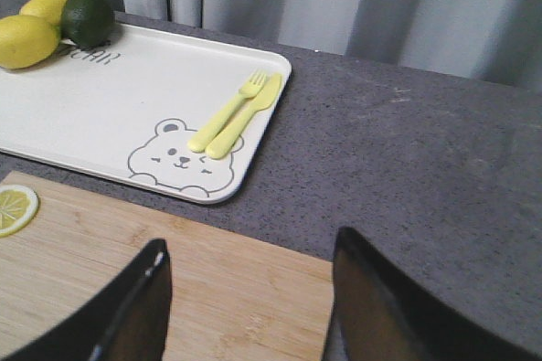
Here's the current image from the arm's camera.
- From the wrist camera view, is the lemon at 5,208 on the gripper's left side? True or false?
- true
- Distance from the jaw tips to the lemon at 5,208 along the approach axis?
- Projected onto the approach axis, the distance from the fingertips to the lemon at 5,208 comes to 10.1 in.
